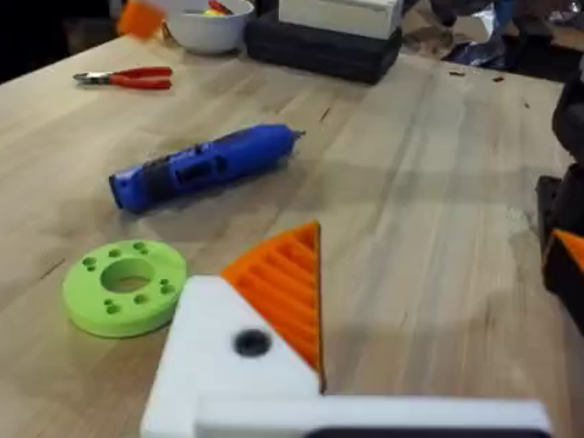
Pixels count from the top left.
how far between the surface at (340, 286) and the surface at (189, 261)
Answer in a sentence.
The distance of the surface at (340, 286) from the surface at (189, 261) is about 0.127 m.

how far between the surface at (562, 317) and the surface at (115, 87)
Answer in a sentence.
The distance of the surface at (562, 317) from the surface at (115, 87) is about 0.622 m.

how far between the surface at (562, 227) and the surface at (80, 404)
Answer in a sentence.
The distance of the surface at (562, 227) from the surface at (80, 404) is about 0.416 m.

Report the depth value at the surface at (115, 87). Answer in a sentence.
The depth of the surface at (115, 87) is 0.716 m.

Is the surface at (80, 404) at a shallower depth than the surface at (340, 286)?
Yep

